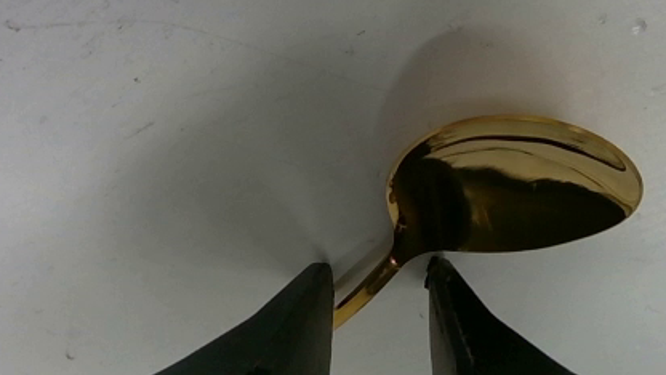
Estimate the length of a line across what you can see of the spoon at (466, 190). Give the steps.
Physical size ≈ 2.8 cm
Edges: (443, 127), (489, 252)
Apparent size = √((489 - 443)² + (252 - 127)²) = 133 px
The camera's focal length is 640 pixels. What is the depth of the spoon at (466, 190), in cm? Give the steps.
Distance = focal length · physical size / apparent size = 640 · 2.8 / 133 = 13.5 cm
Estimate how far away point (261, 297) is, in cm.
15.8
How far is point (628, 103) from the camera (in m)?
0.12
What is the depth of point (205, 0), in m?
0.11
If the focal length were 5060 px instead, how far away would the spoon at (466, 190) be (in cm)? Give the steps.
Distance = focal length · physical size / apparent size = 5060 · 2.8 / 133 = 106.5 cm
